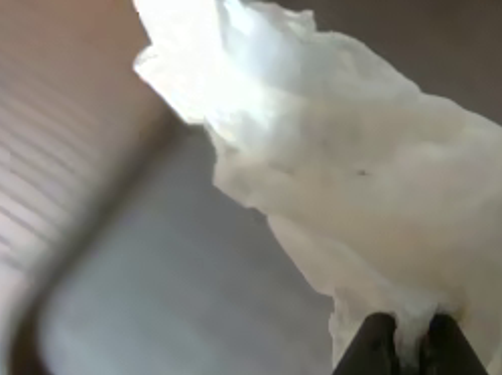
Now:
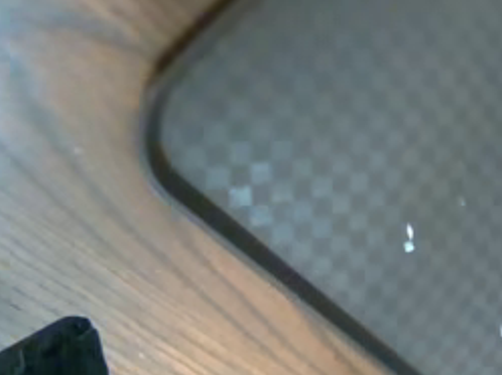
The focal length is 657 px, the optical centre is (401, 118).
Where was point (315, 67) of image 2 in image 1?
[243, 242]
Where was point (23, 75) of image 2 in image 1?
out of view
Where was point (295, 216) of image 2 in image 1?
out of view
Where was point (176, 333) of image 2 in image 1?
out of view
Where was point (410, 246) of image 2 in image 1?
out of view
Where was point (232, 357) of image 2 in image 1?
out of view
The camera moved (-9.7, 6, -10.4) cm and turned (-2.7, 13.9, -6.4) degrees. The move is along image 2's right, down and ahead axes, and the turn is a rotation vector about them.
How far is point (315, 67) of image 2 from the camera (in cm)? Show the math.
In image 1: (243, 242)
Lens distortion: small
Without the rotation = (243, 242) rotated by (2.7, -13.9, 6.4) degrees = (50, 191)
Parallax in x = 50 − 315 = -265 px
Pixels from centre = 50 − 401 = -351 px
Depth = (focal length × move right − pixels from centre × move ahead) ÷ parallax = (657 × (-9.7) − (-351) × (-10.4)) ÷ (-265) = (-6372.9 − 3650.4) ÷ (-265) = -10023.3 ÷ (-265) = 37.8 cm
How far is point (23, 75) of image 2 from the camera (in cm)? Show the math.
In image 1: out of view, so can't triangulate
Depth ≈ 30.2 cm
